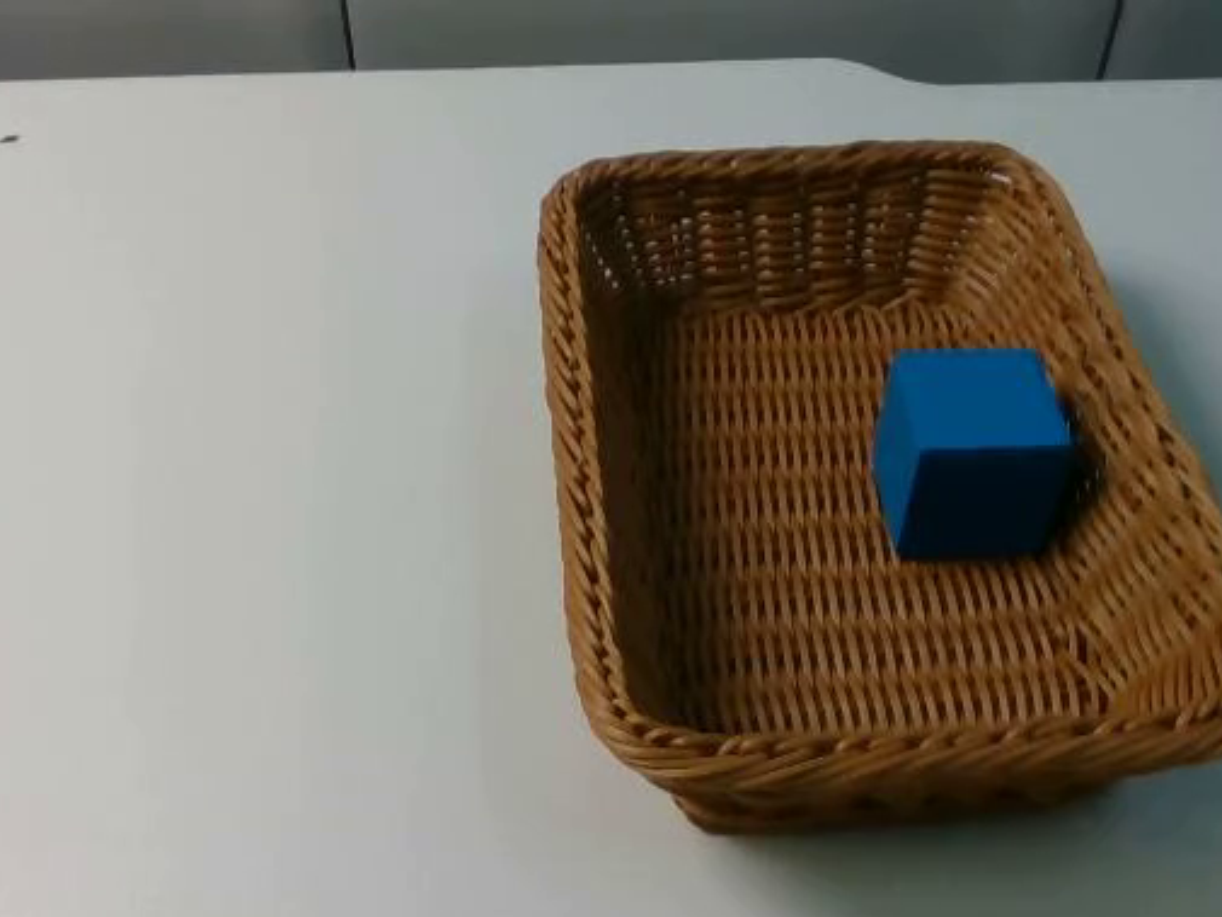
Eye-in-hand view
Q: From where this photo was taken, how far away is the basket (millimetres)? Reply in plain English.
A: Somewhere near 397 millimeters.
Q: With the gripper opened to 170 millimeters, will the blue cube fit between the fingers? (Y/N)
A: Y
Q: How far does the camera sit from the blue cube (millimetres)? Reply in plain English.
A: 479 millimeters, roughly.
